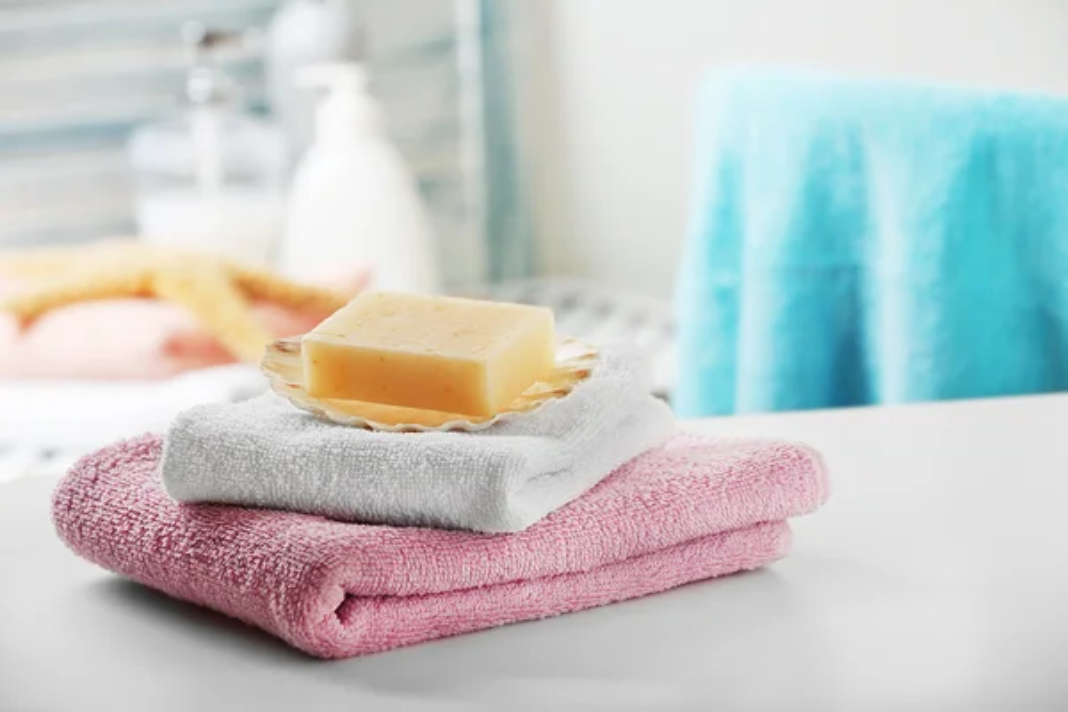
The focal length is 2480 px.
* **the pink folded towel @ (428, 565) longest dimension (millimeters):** 243
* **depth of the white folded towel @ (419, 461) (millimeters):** 787
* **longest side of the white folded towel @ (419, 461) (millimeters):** 165
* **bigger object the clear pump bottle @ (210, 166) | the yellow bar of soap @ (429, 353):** clear pump bottle
